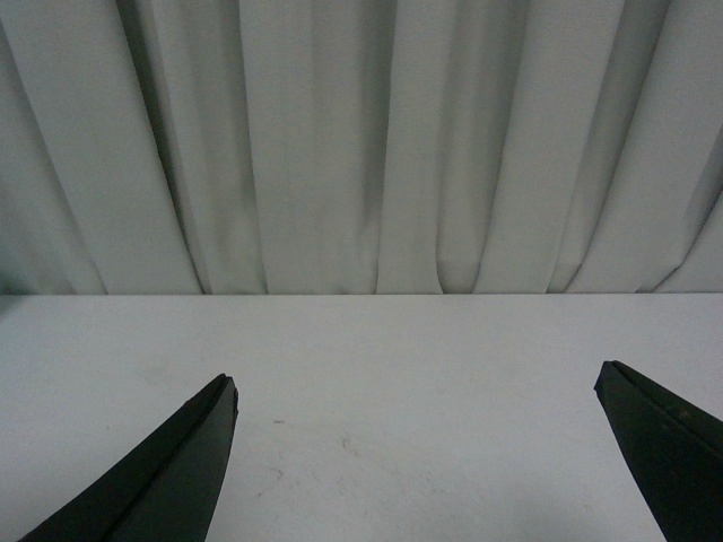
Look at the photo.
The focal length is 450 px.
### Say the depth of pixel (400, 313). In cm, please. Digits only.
57

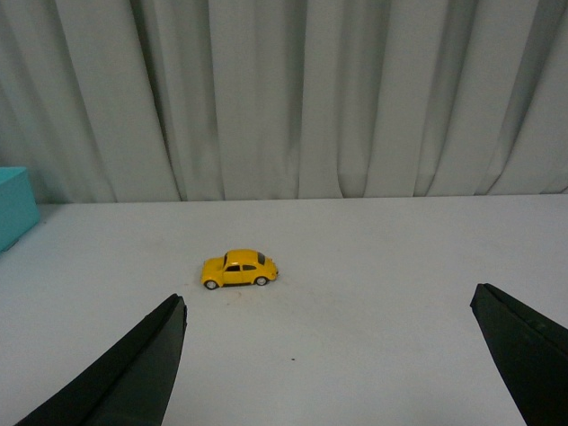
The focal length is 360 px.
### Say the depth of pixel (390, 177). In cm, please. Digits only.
65

